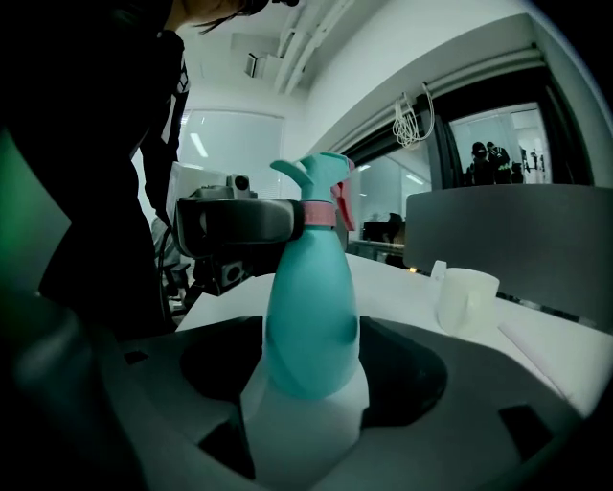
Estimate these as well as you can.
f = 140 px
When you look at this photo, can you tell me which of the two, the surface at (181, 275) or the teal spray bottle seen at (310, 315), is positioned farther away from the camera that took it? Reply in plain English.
The surface at (181, 275) is more distant.
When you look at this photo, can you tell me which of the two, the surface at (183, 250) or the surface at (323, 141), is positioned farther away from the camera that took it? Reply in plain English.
The surface at (323, 141) is more distant.
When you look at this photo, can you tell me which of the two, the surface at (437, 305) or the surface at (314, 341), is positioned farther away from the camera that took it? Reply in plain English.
The surface at (437, 305) is more distant.
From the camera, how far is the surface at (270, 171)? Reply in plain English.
It's 159.2 cm away.
